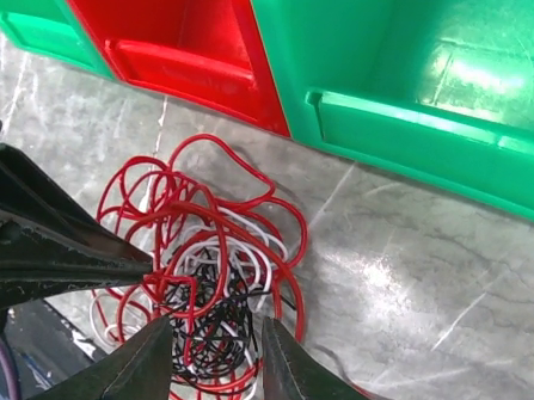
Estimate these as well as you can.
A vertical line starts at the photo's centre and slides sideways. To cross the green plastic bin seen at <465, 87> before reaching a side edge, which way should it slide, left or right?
right
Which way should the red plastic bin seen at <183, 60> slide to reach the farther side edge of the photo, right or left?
right
